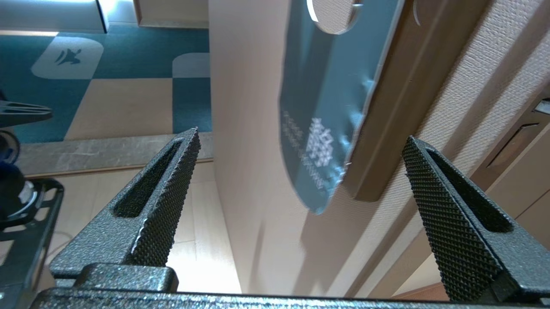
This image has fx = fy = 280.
Prompt: How far from the camera would you say the point at (x=276, y=162) is (centimeters)? Digits only.
Response: 40

Prompt: Length of the straight line joining the point at (x=276, y=162) and the point at (x=198, y=91) (centimeters)? Digits only.
Response: 145

Prompt: Distance of the point at (x=182, y=155) from the lens (centimeters)? Digits only.
Response: 10

Prompt: Could you work out the distance between the point at (x=139, y=130) and the point at (x=182, y=155) (centimeters)? Digits only.
Response: 148

